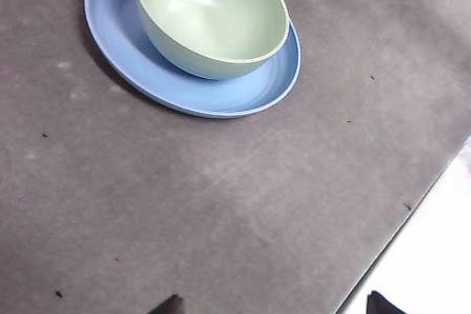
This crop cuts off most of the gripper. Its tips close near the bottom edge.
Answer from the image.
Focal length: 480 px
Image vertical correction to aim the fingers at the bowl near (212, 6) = up
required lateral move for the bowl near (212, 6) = left
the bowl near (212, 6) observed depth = 48 centimeters
